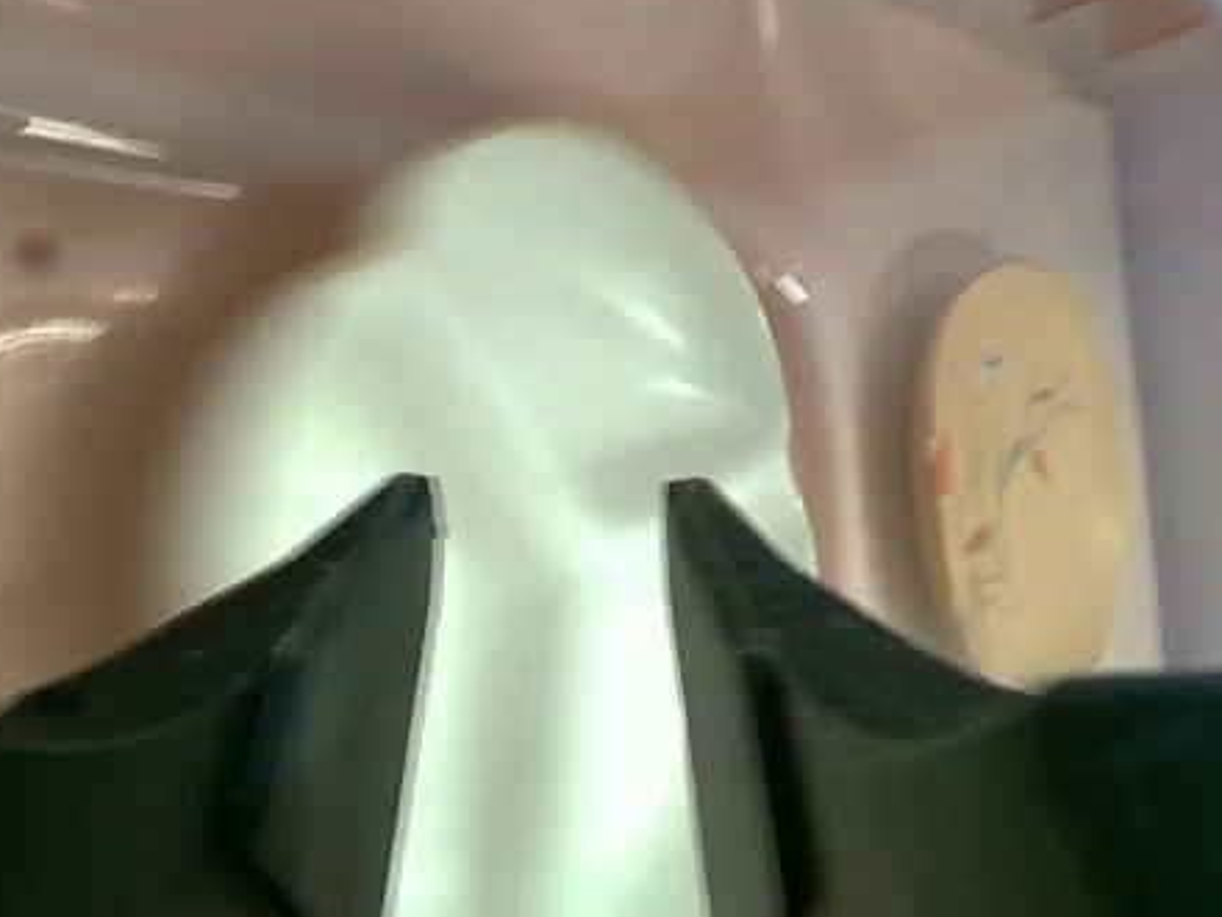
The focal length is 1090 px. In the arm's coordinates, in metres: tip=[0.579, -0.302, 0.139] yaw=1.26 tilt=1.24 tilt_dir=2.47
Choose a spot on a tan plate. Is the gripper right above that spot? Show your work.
Tan plate: pixel (1020, 465)
Spot straight below the gripper: (194, 528)
Error right in the image ~ 0.375 m
Error up in the image ~ 0.042 m
Image right, in the arm's axes = (cos(yaw), sin(yaw)) = (cos(1.26), sin(1.26)) = (0.306, 0.952)
Image up, in the arm's axes = (-sin(yaw), cos(yaw)) = (-0.952, 0.306)
Move = error right * image right + error up * image up = 0.375 * (0.306, 0.952) + 0.042 * (-0.952, 0.306) = (0.075, 0.370) m
Goal = tip + move = (0.579, -0.302) + (0.075, 0.370) = (0.654, 0.068) m
Distance to move = sqrt(0.075**2 + 0.370**2) = 0.378 m
Lined up (within 0.02 m)? 0.378 >= 0.02, so no
